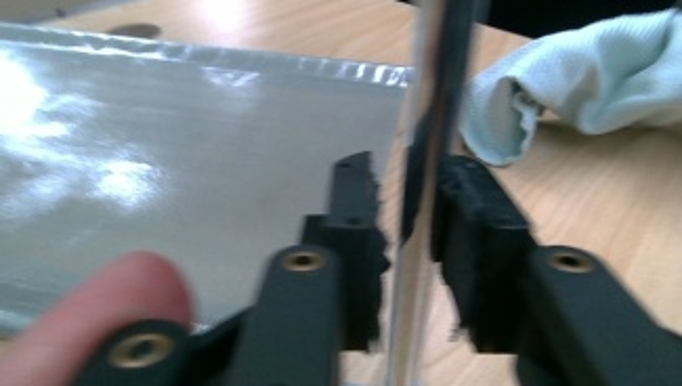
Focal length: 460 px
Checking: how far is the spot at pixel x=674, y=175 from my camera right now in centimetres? 26.4 cm
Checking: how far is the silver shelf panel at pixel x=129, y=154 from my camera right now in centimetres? 27.5 cm
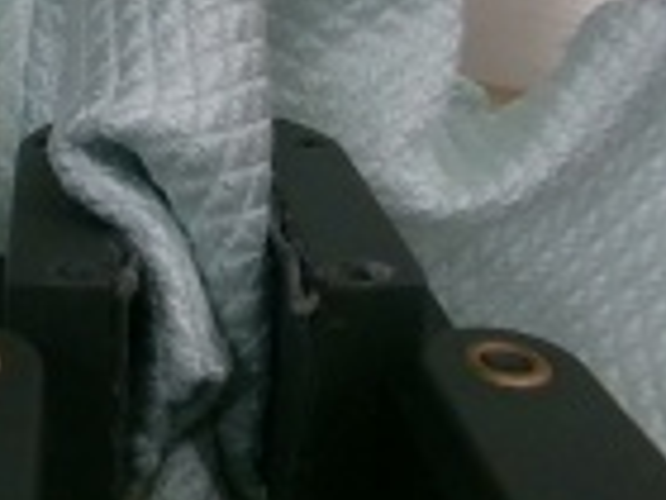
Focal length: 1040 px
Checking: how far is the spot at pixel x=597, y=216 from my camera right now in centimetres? 10.7 cm
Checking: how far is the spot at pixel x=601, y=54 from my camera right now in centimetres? 11.3 cm
